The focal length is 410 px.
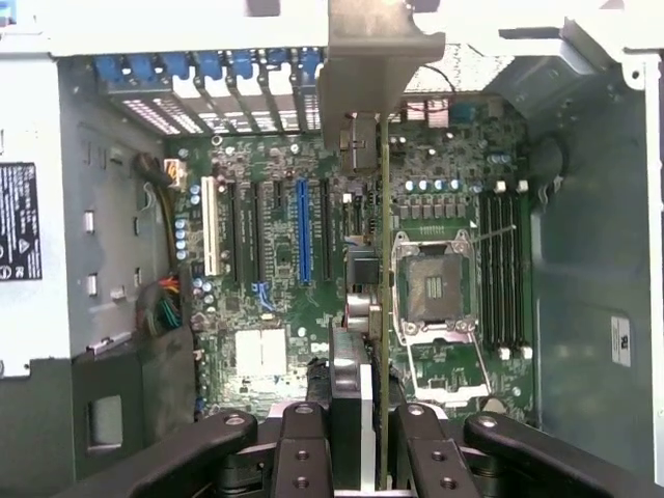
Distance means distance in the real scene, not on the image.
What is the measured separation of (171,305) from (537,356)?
32.3cm

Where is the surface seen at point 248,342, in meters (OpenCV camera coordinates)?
(-0.073, 0.079, 0.361)

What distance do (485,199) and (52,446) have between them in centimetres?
36.1

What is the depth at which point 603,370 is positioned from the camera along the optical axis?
27.7cm

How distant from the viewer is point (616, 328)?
263 mm

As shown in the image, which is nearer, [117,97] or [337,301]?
[117,97]

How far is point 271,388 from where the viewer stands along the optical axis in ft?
1.205

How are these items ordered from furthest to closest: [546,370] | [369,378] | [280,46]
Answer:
[546,370] → [280,46] → [369,378]

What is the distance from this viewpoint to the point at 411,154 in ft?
1.210

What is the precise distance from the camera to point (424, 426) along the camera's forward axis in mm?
99

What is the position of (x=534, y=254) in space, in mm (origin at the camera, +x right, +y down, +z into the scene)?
(184, 1, 368)

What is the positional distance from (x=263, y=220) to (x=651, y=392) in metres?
0.299

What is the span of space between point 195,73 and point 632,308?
0.306m

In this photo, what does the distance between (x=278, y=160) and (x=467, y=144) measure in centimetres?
17.2

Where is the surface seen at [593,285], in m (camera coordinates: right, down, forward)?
(0.185, 0.023, 0.285)

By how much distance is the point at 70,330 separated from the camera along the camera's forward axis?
0.730ft

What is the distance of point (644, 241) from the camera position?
0.229 m

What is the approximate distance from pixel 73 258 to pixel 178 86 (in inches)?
4.86

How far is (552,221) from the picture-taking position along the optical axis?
1.113 feet

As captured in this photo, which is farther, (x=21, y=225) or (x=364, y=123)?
(x=21, y=225)

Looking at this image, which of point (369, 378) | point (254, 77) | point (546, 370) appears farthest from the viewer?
point (546, 370)

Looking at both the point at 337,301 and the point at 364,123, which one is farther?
the point at 337,301

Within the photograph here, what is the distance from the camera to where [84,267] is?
239mm
